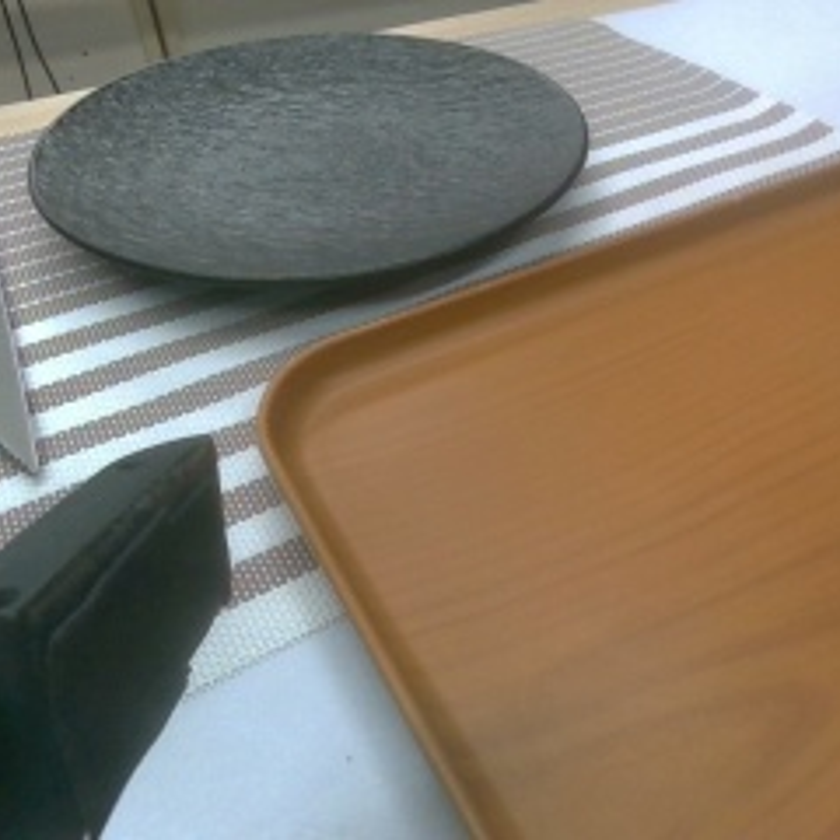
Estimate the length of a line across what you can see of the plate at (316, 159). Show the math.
True span: about 20.2 cm
Edges: (33, 159), (582, 159)
Span in pixels = 582 - 33 = 549 px
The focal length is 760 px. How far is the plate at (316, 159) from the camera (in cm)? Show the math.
Depth = focal length * true span / span in pixels = 760 * 20.2 / 549 = 28.0 cm
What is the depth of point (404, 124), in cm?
31.9
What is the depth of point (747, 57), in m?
0.41
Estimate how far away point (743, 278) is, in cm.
26.0
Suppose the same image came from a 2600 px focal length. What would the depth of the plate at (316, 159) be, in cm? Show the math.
Depth = focal length * true span / span in pixels = 2600 * 20.2 / 549 = 95.7 cm
